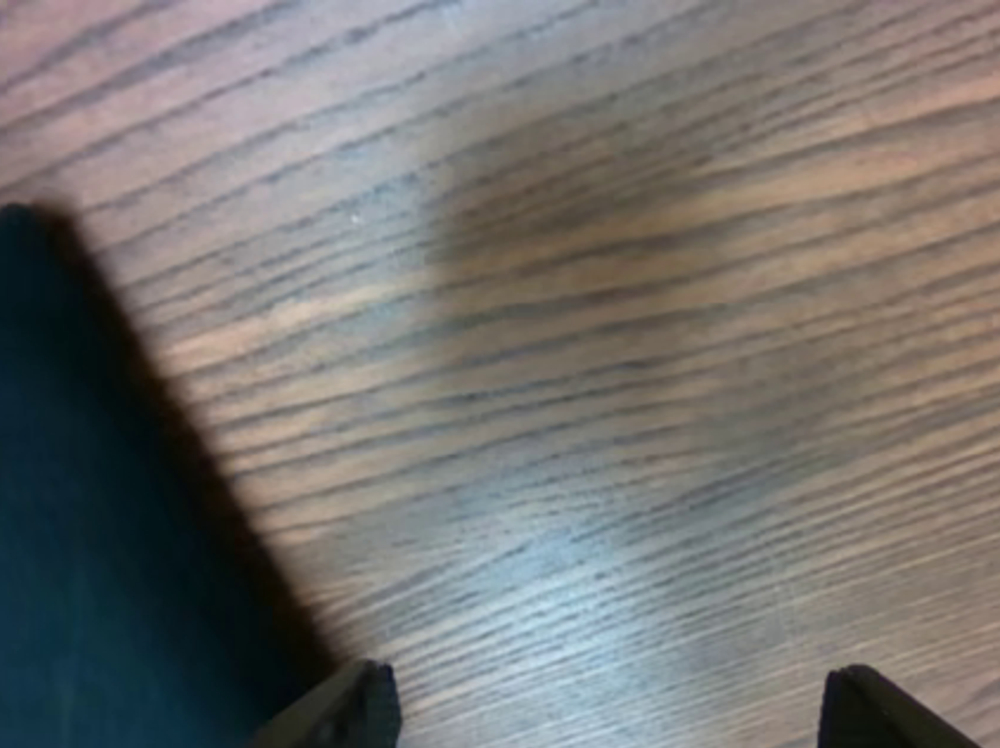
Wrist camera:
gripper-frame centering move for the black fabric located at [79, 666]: 4.3 inches to the left, then 1.6 inches down.
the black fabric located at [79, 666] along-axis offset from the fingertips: 2.0 inches.
